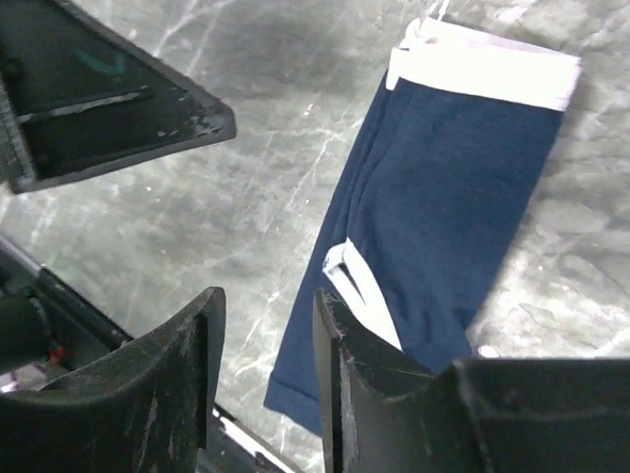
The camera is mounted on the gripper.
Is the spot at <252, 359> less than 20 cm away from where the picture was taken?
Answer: no
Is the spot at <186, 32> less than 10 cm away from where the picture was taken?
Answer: no
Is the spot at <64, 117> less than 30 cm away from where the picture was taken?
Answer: yes
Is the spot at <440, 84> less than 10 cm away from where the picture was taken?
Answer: no
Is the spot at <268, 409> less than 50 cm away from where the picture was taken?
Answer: yes
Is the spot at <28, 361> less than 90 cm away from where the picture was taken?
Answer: yes
